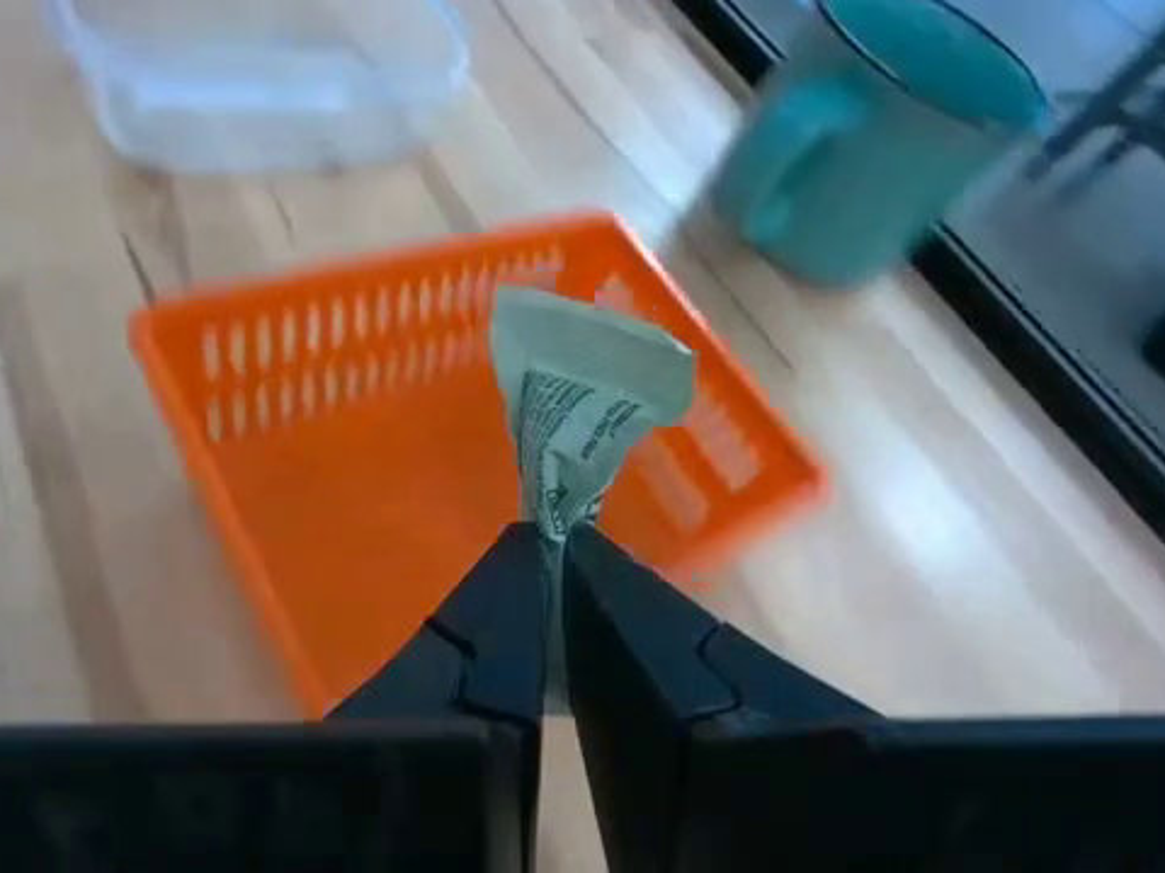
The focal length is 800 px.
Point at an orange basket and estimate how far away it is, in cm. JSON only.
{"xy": [316, 367], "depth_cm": 22.3}
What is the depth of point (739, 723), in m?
0.059
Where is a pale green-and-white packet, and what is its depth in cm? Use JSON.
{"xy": [598, 374], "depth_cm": 11.3}
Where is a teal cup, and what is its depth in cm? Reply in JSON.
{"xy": [899, 100], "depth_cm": 29.0}
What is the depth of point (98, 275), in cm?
25.0
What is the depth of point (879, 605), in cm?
27.2
